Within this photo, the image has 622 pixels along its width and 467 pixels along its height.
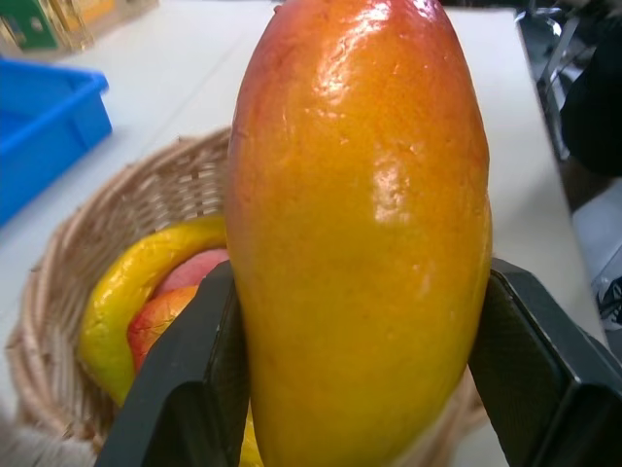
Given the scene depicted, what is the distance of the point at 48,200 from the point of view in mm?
340

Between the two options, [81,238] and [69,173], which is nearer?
[81,238]

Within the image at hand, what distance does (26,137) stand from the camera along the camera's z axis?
312 mm

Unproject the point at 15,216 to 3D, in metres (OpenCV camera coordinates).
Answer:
(-0.255, -0.017, 0.328)

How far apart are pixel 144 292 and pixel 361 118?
0.16 m

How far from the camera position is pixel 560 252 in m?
0.29

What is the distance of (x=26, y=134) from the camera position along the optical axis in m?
0.31

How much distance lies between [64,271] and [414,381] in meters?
0.18

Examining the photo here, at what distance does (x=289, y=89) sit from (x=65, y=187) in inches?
14.34

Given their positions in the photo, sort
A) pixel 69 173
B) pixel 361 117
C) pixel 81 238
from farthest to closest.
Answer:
pixel 69 173 > pixel 81 238 > pixel 361 117

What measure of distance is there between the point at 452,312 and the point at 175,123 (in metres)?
0.43

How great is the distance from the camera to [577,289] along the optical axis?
270 mm

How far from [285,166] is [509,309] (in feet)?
0.15

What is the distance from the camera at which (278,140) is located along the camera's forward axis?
0.06 meters

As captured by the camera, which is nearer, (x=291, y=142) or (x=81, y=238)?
(x=291, y=142)

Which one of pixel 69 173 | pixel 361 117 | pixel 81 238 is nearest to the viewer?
pixel 361 117

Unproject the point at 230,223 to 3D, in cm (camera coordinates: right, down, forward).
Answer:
(-1.4, -0.2, 7.0)

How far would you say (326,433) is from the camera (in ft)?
0.21

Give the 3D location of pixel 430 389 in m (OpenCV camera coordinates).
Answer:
(0.020, 0.026, 0.064)

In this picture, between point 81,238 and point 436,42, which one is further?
point 81,238

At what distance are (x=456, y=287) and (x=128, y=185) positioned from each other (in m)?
0.18

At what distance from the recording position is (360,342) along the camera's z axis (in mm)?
60

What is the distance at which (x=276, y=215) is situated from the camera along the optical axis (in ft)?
0.20
